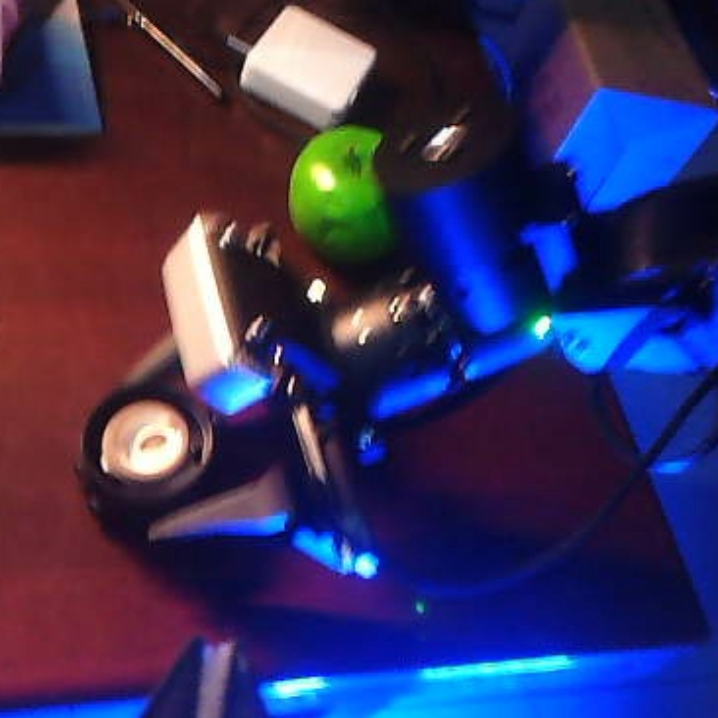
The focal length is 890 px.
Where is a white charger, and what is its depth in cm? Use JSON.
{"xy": [308, 65], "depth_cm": 63.4}
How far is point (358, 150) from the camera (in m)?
0.53
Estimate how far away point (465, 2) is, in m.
0.79
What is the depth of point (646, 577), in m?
0.49
